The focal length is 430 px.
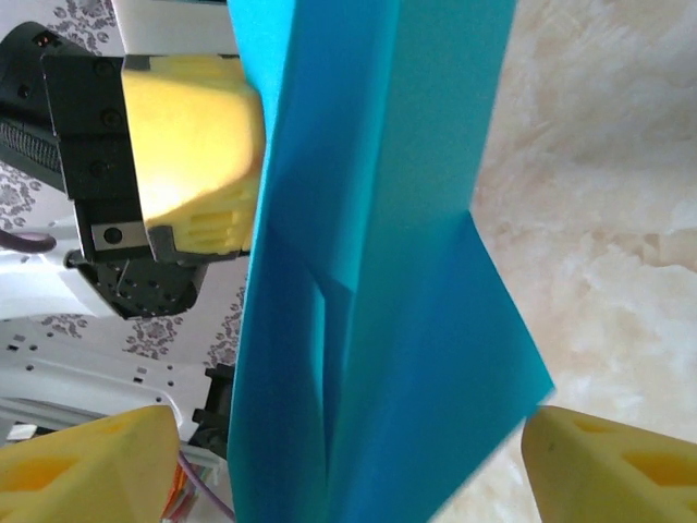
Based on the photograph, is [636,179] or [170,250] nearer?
[170,250]

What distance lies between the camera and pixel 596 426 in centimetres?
8.0

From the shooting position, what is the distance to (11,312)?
0.951 ft

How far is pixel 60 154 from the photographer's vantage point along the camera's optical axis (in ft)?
0.438

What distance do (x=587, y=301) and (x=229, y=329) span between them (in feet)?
2.014

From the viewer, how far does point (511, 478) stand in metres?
0.271

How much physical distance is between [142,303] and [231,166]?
216 mm

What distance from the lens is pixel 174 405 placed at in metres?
0.413

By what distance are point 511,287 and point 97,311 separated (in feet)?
0.988

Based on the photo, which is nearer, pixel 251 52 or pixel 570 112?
pixel 251 52

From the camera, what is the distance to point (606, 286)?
27.1cm

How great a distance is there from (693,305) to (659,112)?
14.5 cm

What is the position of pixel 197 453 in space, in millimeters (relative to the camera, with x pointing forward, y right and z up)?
(431, -153, -190)

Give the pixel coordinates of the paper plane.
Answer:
[381, 283]

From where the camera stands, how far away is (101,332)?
2.204ft

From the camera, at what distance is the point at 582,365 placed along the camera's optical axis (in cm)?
26.2

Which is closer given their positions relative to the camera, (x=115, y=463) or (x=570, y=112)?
(x=115, y=463)

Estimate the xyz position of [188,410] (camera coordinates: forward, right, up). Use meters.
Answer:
(0.414, -0.155, -0.140)
